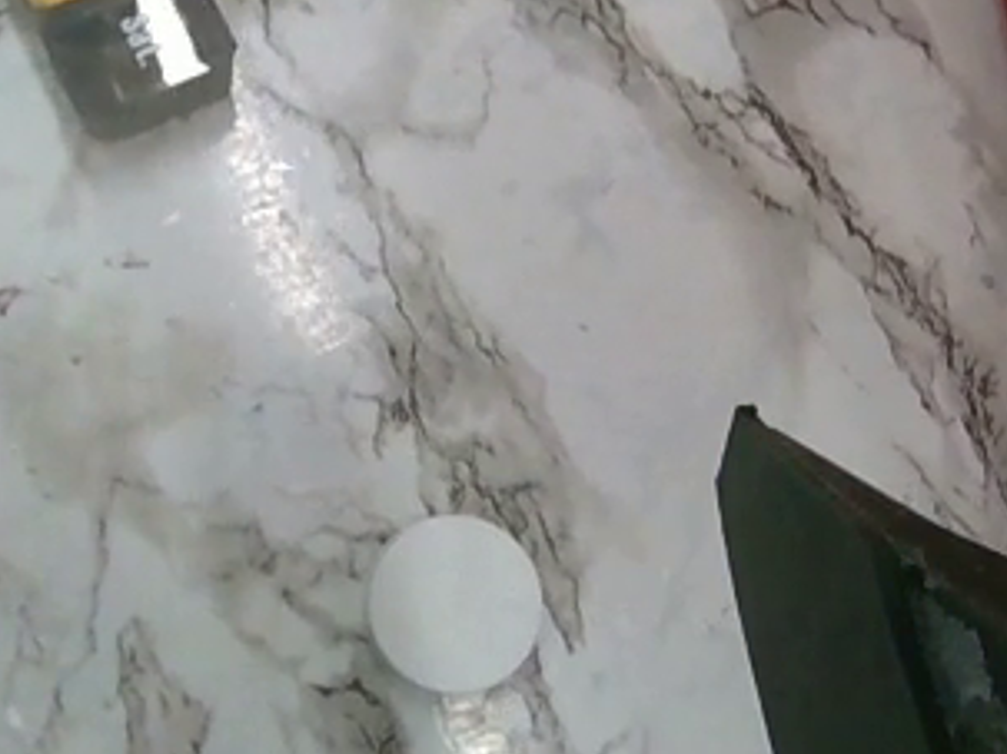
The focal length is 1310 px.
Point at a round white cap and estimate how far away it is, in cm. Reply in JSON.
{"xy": [450, 596], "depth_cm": 28.6}
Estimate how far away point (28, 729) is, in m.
0.28
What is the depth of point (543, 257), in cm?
31.8
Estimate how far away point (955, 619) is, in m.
0.09
